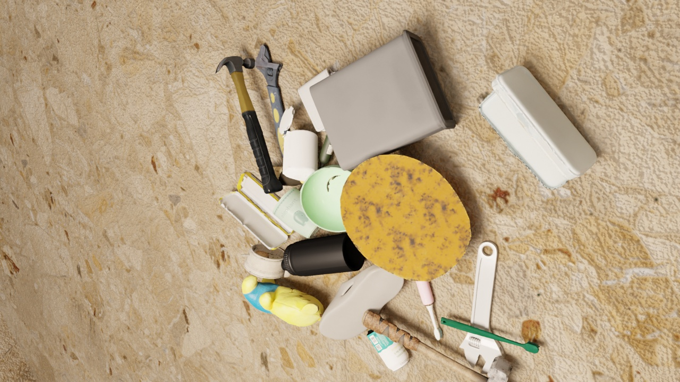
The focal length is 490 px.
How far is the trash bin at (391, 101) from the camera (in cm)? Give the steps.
Edges: (322, 123), (437, 76)
Actual size ≈ 23.8 cm
Size in the image = √((437 - 322)² + (123 - 76)²) = 124 px
Depth = focal length · actual size / size in the image = 490 · 23.8 / 124 = 94.0 cm
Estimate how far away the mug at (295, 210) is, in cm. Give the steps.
Edges: (287, 191), (310, 238)
Actual size ≈ 12.1 cm
Size in the image = √((310 - 287)² + (238 - 191)²) = 52 px
Depth = focal length · actual size / size in the image = 490 · 12.1 / 52 = 114.0 cm
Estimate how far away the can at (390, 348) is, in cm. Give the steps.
Edges: (370, 330), (397, 369)
Actual size ≈ 10.7 cm
Size in the image = √((397 - 370)² + (369 - 330)²) = 47 px
Depth = focal length · actual size / size in the image = 490 · 10.7 / 47 = 111.6 cm
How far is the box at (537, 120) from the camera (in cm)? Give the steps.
Edges: (495, 77), (576, 177)
Actual size ≈ 22.0 cm
Size in the image = √((576 - 495)² + (177 - 77)²) = 129 px
Depth = focal length · actual size / size in the image = 490 · 22.0 / 129 = 83.6 cm
